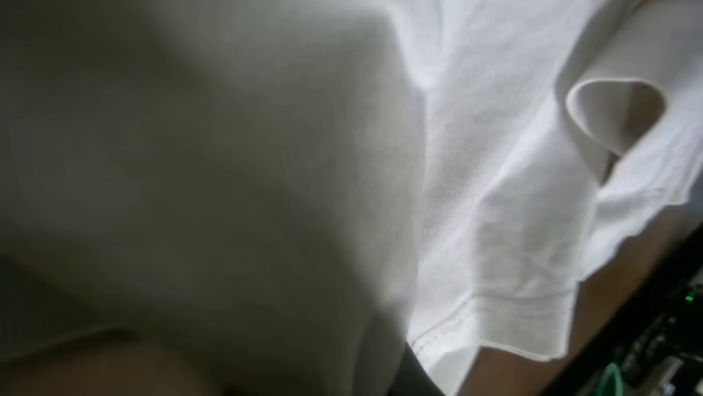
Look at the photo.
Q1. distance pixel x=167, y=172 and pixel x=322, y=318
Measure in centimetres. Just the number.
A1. 5.3

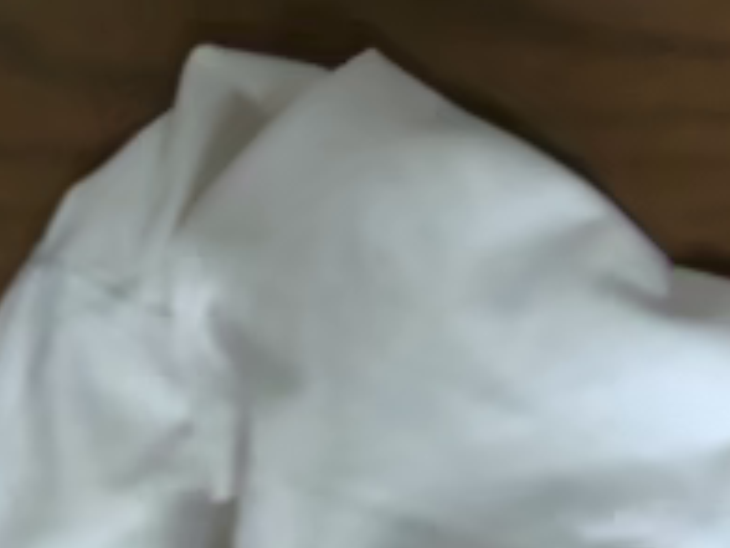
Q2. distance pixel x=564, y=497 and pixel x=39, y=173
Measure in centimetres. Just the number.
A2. 14.0

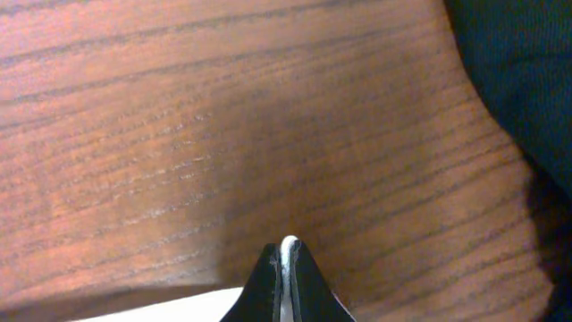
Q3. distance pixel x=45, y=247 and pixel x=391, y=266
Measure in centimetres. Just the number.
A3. 12.6

